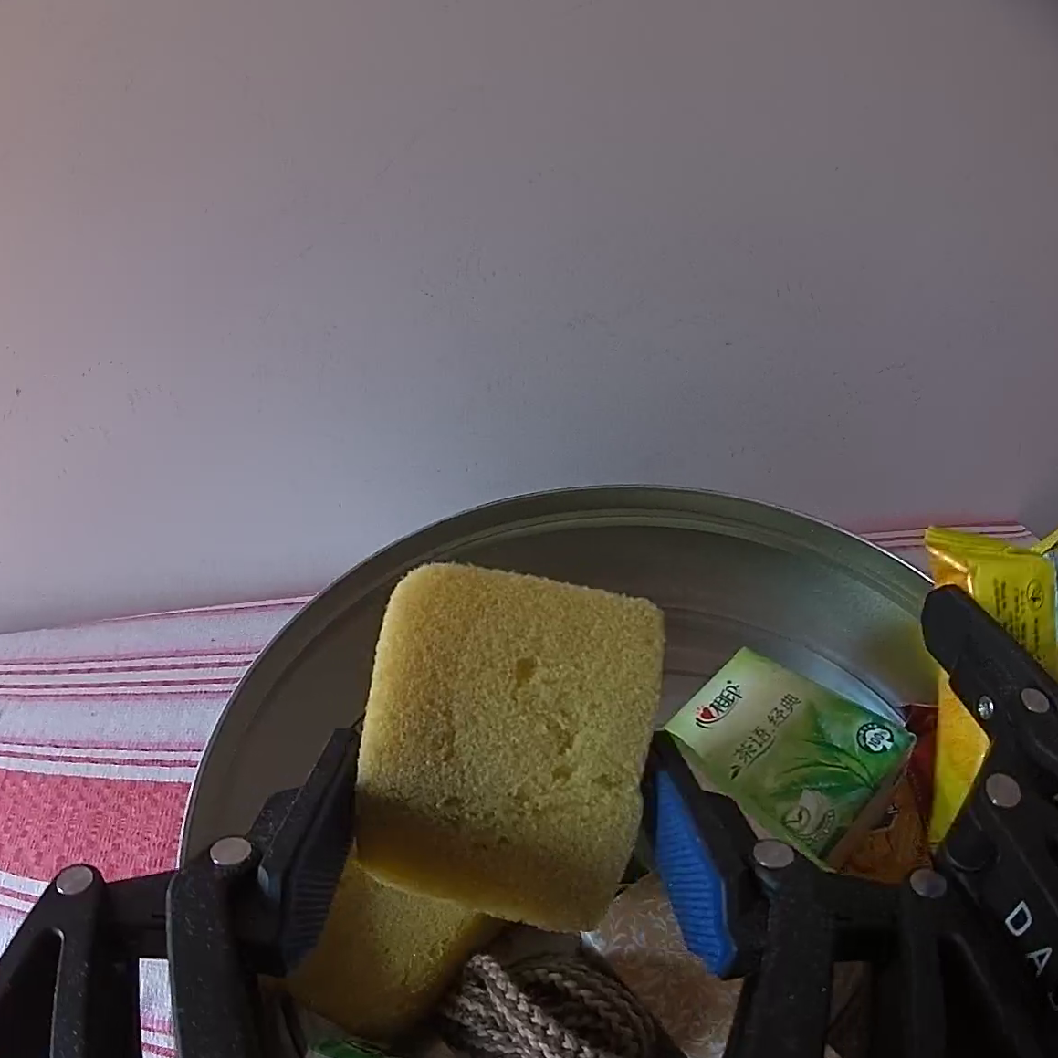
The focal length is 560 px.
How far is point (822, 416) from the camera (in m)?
0.247
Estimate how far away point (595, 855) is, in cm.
9.7
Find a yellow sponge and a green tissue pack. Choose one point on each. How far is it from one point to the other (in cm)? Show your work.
Yellow sponge: at (515, 691), depth ≈ 10.3 cm
Green tissue pack: at (809, 760), depth ≈ 13.0 cm
Difference across the image ≈ 8.5 cm
Depth difference = 13.0 - 10.3 = 2.7 cm
Straight-line distance = sqrt(difference across the image^2 + depth difference^2) = sqrt(8.5^2 + 2.7^2) = 8.9 cm
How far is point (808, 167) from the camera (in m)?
0.162
